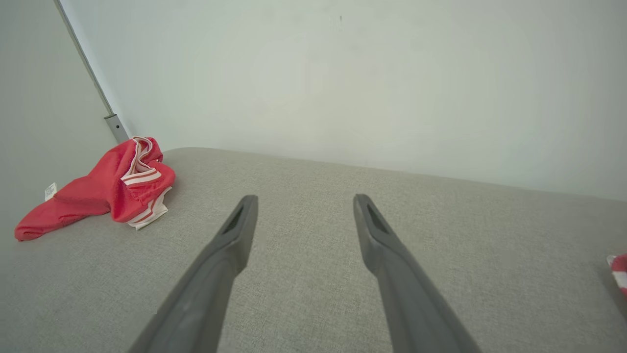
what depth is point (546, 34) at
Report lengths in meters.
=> 0.354 m.
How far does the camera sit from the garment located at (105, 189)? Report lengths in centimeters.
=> About 36.1 cm.
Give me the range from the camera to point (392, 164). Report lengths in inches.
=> That's 22.6 in.
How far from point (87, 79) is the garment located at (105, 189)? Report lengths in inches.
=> It's about 28.8 in.
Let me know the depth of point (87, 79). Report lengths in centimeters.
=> It's roughly 80.3 cm from the lens.
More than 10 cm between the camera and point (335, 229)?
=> yep
